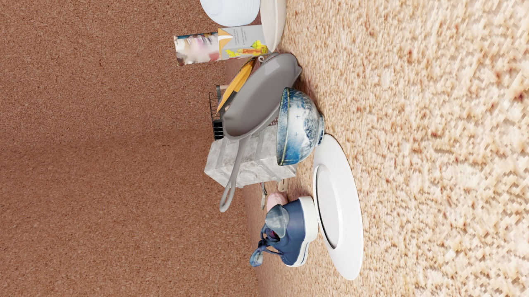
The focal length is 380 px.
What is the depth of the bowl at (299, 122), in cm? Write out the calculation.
Edges: (295, 89), (290, 165)
True size ≈ 11.1 cm
Size in pixels = √((295 − 290)² + (165 − 89)²) = 76 px
Distance from the camera = focal length × true size ÷ size in pixels = 380 × 11.1 ÷ 76 = 55.5 cm
